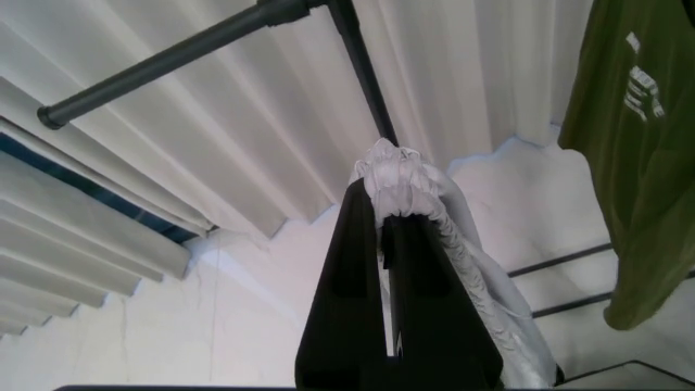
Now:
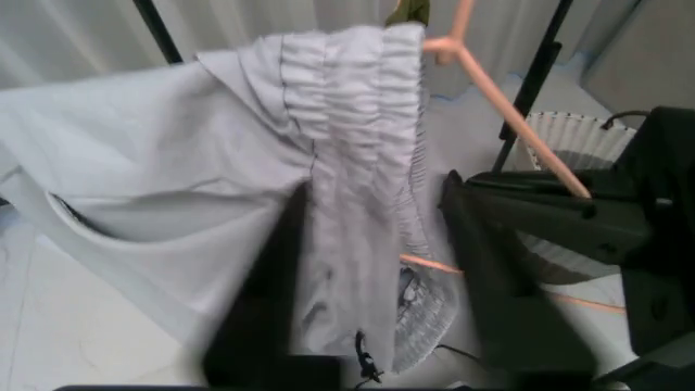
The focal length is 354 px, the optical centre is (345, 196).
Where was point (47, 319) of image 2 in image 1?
[232, 344]
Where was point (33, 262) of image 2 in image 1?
[218, 290]
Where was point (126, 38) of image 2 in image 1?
[292, 90]
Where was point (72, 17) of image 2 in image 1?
[252, 80]
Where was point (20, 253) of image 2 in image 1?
[208, 282]
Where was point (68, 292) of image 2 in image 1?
[246, 320]
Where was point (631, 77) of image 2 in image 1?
out of view
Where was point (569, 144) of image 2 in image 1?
out of view
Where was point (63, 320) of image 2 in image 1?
[244, 346]
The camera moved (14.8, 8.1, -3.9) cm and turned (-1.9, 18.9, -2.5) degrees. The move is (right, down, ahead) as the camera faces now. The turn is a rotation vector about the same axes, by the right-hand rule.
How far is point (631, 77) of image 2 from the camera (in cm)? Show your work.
Match in image 1: out of view, so can't triangulate
Depth by eye ≈ 147.3 cm
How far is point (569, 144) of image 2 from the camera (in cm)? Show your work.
Match in image 1: out of view, so can't triangulate
Depth by eye ≈ 108.5 cm
